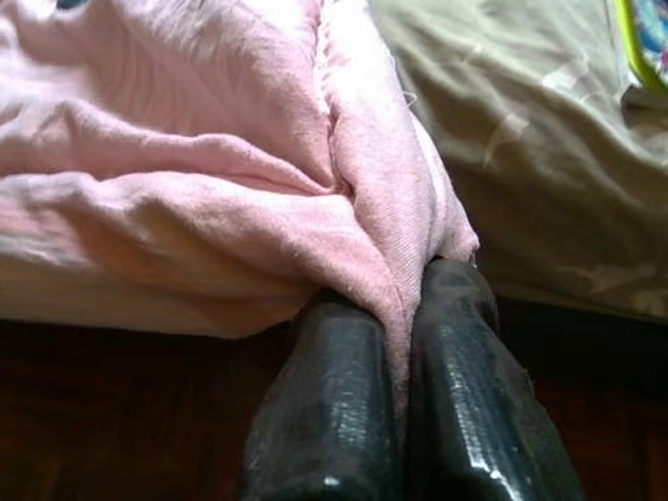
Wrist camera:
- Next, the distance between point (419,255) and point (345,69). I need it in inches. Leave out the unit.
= 1.9
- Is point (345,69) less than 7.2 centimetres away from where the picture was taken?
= Nope.
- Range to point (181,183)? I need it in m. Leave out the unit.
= 0.105
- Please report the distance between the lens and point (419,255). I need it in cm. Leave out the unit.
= 7.9
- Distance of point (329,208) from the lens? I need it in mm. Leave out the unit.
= 86
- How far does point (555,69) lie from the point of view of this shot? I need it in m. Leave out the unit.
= 0.471
